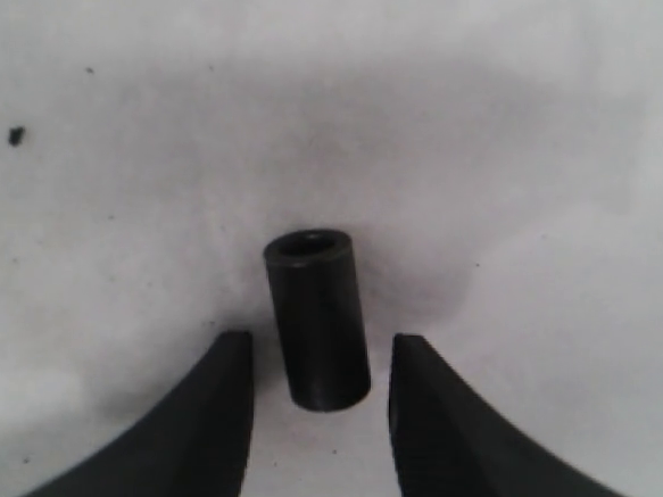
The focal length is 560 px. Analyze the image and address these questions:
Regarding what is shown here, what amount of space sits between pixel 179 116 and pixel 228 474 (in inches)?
2.45

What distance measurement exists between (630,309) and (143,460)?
0.133 meters

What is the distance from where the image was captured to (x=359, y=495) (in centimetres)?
14.6

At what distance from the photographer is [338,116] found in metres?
0.109

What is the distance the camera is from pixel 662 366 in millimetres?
167

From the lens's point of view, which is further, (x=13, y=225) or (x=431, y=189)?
(x=431, y=189)

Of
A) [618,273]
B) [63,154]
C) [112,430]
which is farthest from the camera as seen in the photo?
[618,273]

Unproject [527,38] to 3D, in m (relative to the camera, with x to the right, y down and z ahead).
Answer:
(0.041, -0.044, 0.117)

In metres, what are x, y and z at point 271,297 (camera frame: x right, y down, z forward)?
(-0.013, 0.010, 0.118)

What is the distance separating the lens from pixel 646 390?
16.8cm

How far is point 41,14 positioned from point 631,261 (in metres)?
0.144

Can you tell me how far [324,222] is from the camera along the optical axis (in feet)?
0.382

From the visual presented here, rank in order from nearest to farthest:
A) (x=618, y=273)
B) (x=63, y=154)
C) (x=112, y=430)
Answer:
(x=63, y=154) < (x=112, y=430) < (x=618, y=273)

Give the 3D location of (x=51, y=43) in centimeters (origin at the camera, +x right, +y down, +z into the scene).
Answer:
(-4.5, -3.3, 9.0)

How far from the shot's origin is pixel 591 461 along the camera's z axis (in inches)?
6.72

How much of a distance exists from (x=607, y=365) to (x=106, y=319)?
0.131 metres

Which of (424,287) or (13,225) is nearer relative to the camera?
(13,225)

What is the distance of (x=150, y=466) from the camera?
70 mm

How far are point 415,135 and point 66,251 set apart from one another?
71 mm

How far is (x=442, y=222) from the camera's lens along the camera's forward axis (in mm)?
126

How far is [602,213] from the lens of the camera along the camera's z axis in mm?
140

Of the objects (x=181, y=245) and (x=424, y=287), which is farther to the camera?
(x=424, y=287)

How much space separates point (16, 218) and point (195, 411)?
0.153 feet
